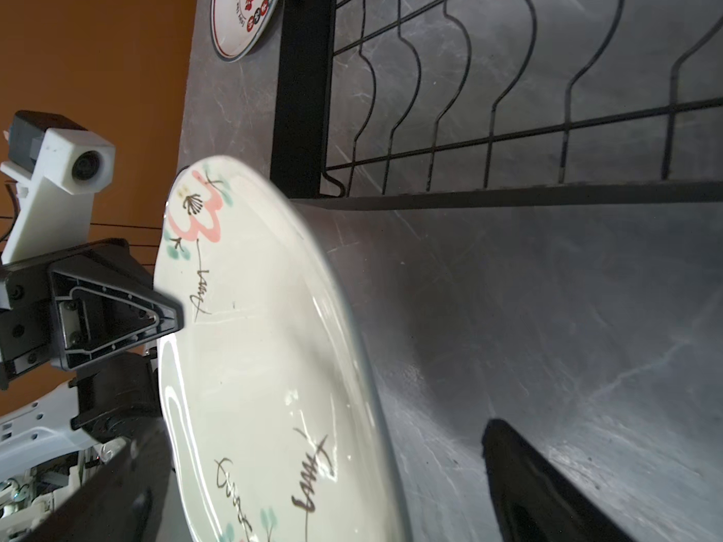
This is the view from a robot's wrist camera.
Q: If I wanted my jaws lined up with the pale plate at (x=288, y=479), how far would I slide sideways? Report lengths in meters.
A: 0.014 to the left
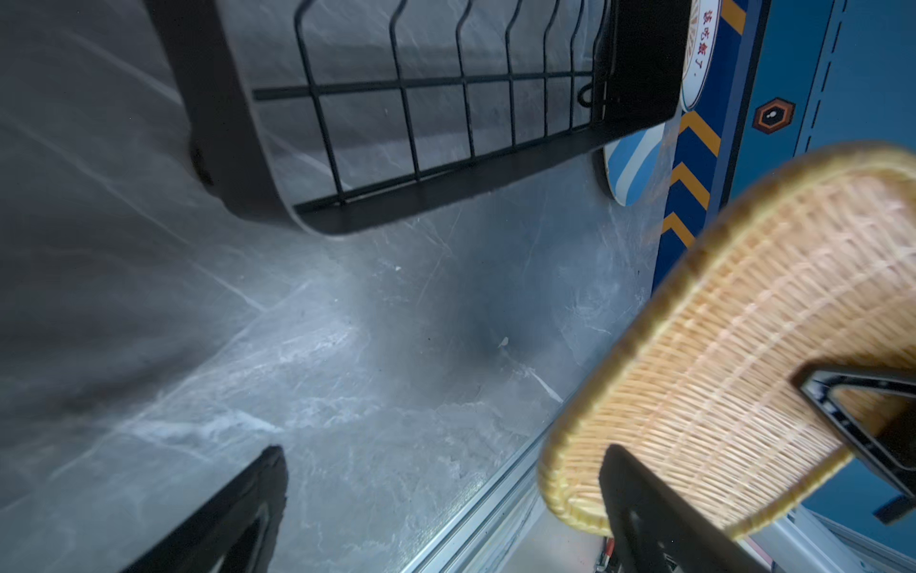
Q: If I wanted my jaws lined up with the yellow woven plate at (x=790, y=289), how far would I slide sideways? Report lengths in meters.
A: 0.147 to the right
